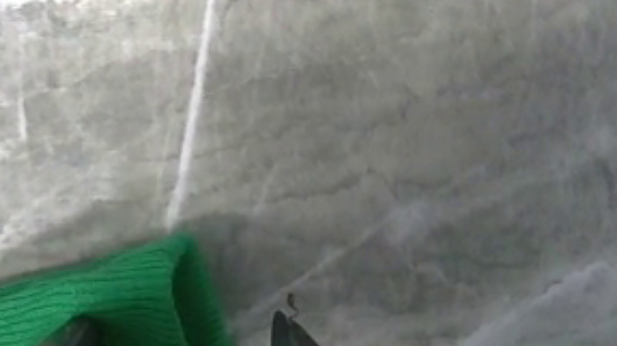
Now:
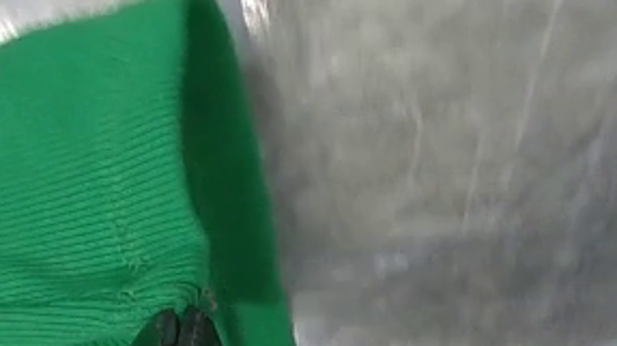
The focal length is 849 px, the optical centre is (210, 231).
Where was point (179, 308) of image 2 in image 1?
moved
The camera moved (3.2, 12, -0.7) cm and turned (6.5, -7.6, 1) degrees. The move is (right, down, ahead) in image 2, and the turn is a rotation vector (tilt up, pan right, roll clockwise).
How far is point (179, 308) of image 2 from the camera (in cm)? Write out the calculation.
Same point in image 1: it moved, so can't triangulate
Depth by eye ≈ 16.8 cm
